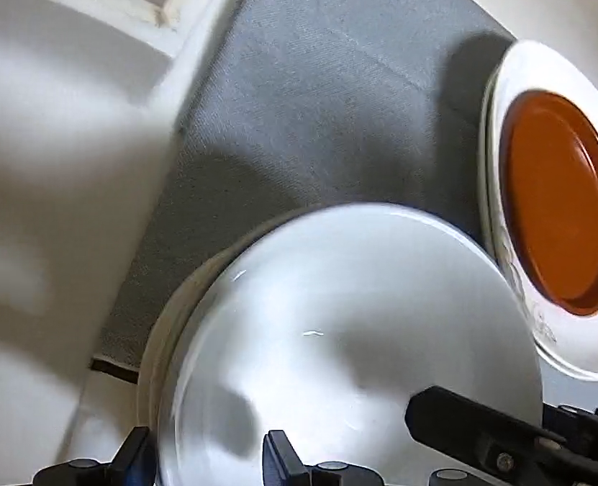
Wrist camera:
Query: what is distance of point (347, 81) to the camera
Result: The camera is separated from point (347, 81) by 288 mm.
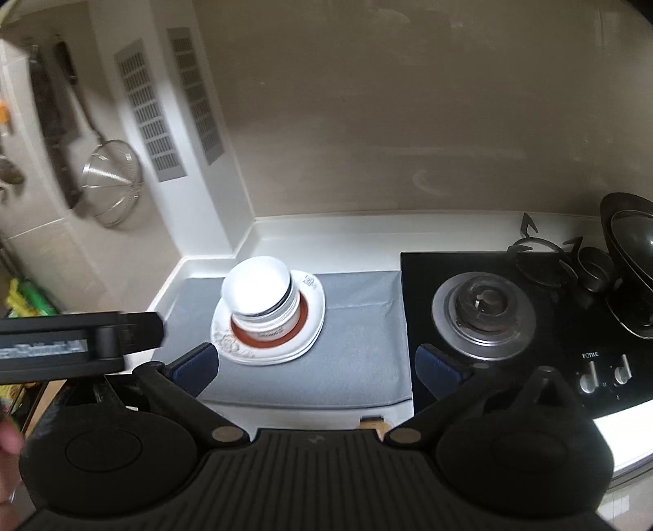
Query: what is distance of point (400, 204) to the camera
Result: The camera is separated from point (400, 204) by 673 mm.
